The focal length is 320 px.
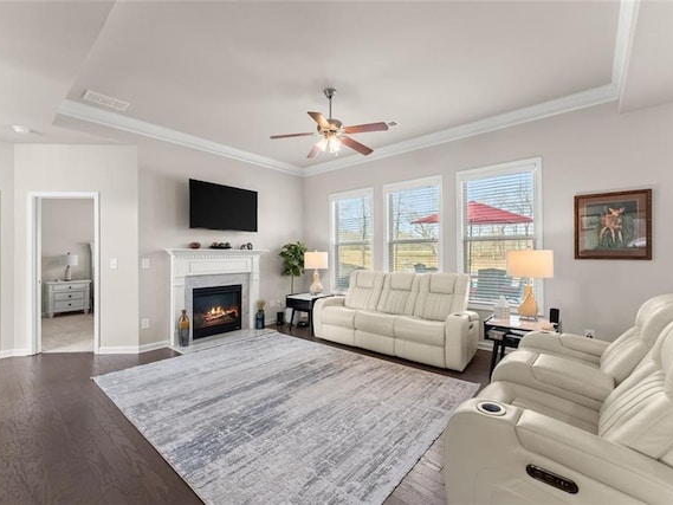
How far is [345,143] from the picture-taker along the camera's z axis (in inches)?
137

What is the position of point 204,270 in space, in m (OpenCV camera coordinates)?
(-1.99, 0.27, 4.76)

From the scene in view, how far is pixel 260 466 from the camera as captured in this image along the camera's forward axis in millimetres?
1939

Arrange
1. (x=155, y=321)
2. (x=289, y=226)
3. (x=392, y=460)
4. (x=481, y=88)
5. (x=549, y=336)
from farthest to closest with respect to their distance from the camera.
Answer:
(x=289, y=226)
(x=155, y=321)
(x=481, y=88)
(x=549, y=336)
(x=392, y=460)

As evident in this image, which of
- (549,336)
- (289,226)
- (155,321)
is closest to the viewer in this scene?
(549,336)

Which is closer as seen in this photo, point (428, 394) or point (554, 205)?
point (428, 394)

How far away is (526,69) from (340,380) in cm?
348

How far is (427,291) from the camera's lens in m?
4.32

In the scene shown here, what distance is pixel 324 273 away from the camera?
624cm

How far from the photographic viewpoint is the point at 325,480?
1831mm

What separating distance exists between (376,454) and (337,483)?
0.35 m

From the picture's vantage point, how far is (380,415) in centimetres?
256

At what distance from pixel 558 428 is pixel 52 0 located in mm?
3204

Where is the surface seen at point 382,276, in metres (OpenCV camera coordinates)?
(0.68, 0.36, 4.87)

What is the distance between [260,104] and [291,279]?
3.45 meters

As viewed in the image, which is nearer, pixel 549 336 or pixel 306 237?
pixel 549 336

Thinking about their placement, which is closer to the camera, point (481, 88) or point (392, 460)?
point (392, 460)

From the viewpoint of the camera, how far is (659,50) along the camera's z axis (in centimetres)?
242

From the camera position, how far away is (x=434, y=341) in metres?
3.61

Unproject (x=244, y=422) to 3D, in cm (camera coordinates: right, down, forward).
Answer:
(-70, 129, 242)

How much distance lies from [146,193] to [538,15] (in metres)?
4.55

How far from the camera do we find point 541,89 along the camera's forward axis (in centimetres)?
350

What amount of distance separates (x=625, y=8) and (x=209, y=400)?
4.29 meters
